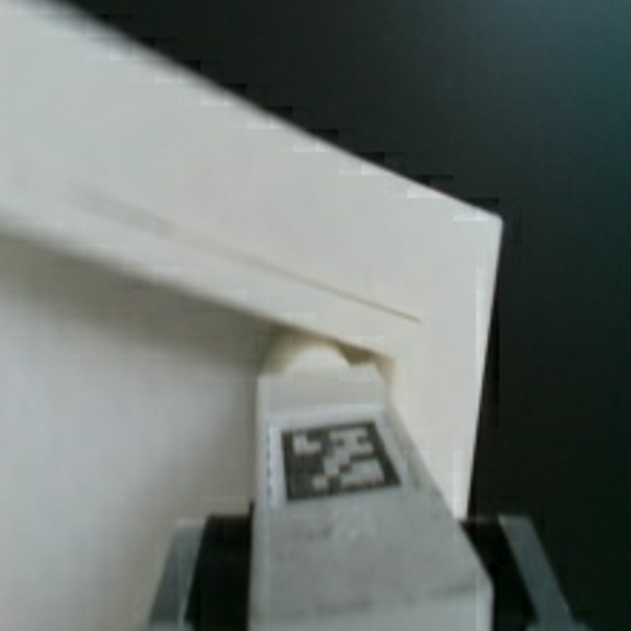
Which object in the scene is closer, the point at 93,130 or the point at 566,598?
the point at 93,130

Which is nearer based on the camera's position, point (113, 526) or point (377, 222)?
point (377, 222)

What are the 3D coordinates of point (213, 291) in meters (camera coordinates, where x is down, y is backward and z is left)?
(-0.004, -0.117, 0.026)

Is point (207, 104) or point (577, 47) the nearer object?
point (207, 104)

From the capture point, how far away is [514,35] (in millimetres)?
152

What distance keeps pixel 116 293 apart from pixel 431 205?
0.09m

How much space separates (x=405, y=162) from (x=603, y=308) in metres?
0.08

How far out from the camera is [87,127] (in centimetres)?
11.0

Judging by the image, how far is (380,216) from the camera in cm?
12.1

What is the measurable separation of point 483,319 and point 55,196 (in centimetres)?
11.2

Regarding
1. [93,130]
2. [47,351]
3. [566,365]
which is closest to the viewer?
[93,130]

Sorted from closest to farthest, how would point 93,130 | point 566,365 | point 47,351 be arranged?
1. point 93,130
2. point 47,351
3. point 566,365

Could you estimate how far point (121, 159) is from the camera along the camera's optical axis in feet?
0.36

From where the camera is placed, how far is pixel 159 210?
11.3 centimetres

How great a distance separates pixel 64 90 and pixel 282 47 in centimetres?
6.1

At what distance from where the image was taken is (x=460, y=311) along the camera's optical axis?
12.6 cm

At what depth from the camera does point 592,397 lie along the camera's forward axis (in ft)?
0.55

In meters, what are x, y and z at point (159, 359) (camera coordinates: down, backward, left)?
(0.008, -0.142, 0.049)

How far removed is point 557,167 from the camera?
15.8cm

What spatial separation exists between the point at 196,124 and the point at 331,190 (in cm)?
3.5

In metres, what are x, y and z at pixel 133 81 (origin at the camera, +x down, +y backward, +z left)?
(-0.032, -0.110, 0.044)

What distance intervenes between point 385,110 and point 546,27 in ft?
0.19

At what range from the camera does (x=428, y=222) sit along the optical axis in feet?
0.40
